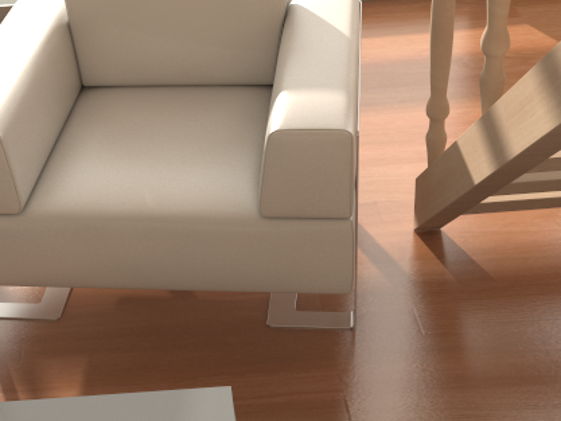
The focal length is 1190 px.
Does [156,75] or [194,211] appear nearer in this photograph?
[194,211]

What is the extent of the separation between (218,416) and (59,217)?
2.21 feet

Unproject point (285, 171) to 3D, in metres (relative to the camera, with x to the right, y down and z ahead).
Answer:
(0.01, -0.08, 2.40)

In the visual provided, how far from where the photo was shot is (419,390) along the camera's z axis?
8.43 ft

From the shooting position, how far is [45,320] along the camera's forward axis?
9.20ft

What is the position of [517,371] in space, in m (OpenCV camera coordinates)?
(0.50, 0.34, 2.62)

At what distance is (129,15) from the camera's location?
2.92 meters

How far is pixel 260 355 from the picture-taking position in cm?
268

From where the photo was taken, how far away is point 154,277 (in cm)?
255

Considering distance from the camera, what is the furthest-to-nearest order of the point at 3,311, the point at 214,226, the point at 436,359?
the point at 3,311 > the point at 436,359 > the point at 214,226

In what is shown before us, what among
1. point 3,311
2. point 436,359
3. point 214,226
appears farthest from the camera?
point 3,311

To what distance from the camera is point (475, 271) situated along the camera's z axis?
2960mm

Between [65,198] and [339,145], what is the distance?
606 millimetres

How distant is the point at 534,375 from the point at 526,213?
0.68 m

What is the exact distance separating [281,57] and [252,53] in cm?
26

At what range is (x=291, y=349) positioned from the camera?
2.70 meters

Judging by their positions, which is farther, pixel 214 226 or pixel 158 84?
pixel 158 84

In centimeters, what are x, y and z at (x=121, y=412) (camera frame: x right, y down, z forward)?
(-27, 35, 205)

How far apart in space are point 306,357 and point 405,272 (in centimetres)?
42

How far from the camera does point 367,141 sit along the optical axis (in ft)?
11.7

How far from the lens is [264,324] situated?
278 centimetres

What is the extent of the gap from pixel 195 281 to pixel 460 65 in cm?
176

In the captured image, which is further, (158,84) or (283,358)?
(158,84)
